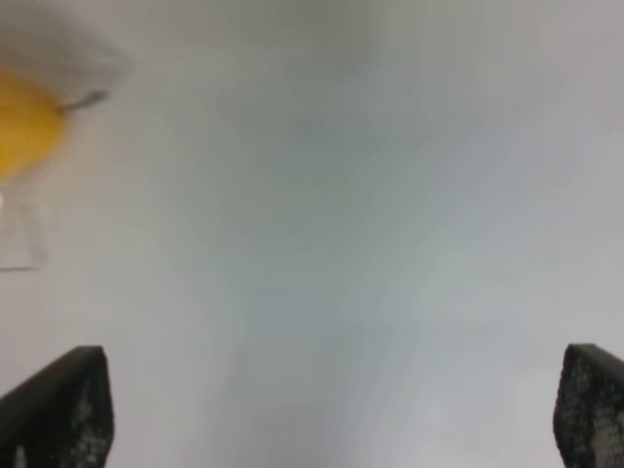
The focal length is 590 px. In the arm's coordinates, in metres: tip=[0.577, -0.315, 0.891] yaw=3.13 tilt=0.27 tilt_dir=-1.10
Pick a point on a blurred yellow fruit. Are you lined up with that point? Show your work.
Blurred yellow fruit: at (26, 132)
Going straight down, the gripper lands at: (363, 249)
Gap right in the picture ≈ -0.152 m
Gap up in the picture ≈ 0.056 m
Picture right, in the arm's axes = (cos(yaw), sin(yaw)) = (cos(3.13), sin(3.13)) = (-1.000, 0.012)
Picture up, in the arm's axes = (-sin(yaw), cos(yaw)) = (-0.012, -1.000)
Move = gap right × picture right + gap up × picture up = -0.152 × (-1.000, 0.012) + 0.056 × (-0.012, -1.000) = (0.151, -0.058) m
Target = tip + move = (0.577, -0.315) + (0.151, -0.058) = (0.728, -0.373) m
Length of the move = √(0.151² + (-0.058)²) = 0.162 m
Lined up (within 0.02 m)? 0.162 ≥ 0.02, so no
